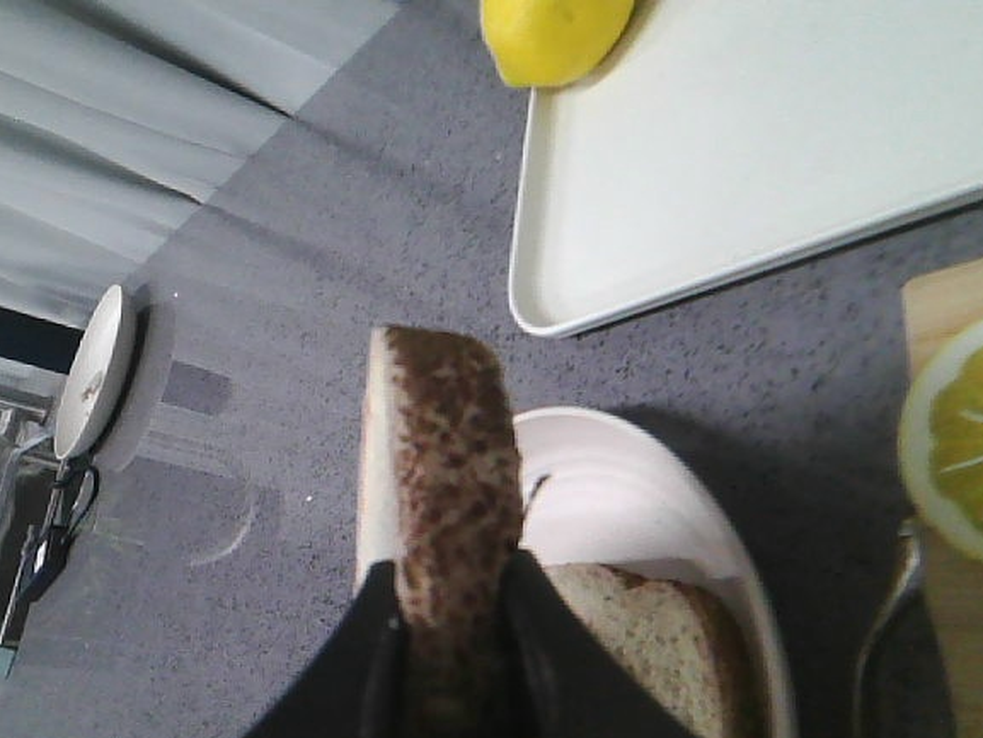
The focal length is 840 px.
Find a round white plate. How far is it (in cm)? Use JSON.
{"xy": [99, 367], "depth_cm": 100.7}
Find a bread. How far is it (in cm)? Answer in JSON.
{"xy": [666, 631], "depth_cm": 23.1}
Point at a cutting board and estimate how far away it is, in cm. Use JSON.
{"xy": [948, 299], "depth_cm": 20.1}
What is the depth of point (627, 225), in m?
0.326
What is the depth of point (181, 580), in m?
0.612
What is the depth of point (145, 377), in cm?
89.0
